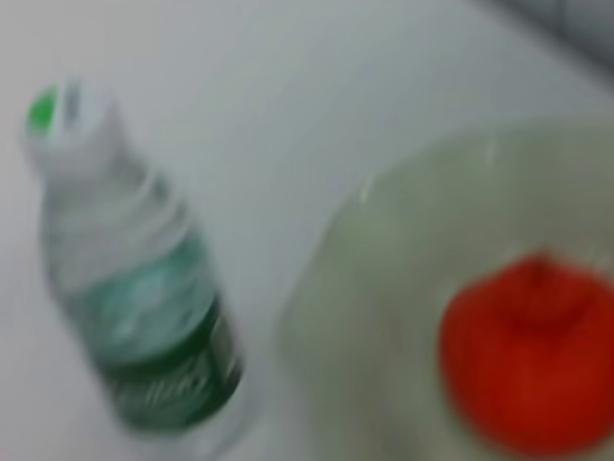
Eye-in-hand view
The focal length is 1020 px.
**is the bottle at 129,272 over 10 centimetres wide**
no

**need width of the white cap at 73,134
(Unit: cm)**
3.1

